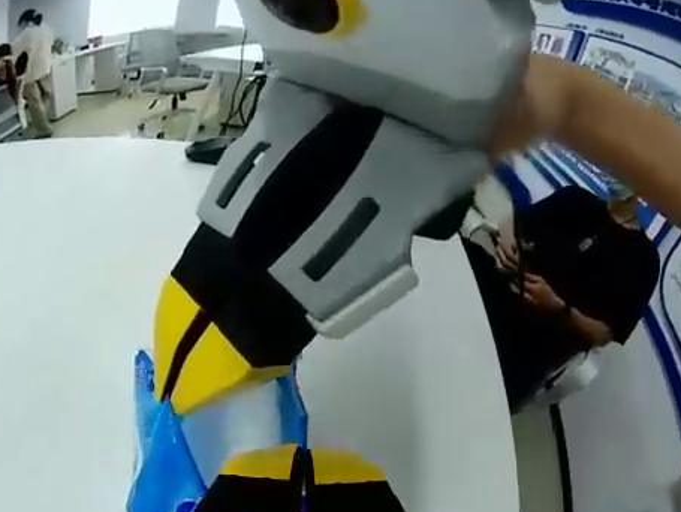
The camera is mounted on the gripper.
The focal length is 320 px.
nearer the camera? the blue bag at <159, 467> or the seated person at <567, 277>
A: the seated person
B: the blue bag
B
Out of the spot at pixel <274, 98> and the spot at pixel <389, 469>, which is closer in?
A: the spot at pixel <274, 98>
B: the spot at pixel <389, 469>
A
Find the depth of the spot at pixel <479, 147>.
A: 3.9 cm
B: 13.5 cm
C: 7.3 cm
C
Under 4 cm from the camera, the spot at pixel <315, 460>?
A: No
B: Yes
A
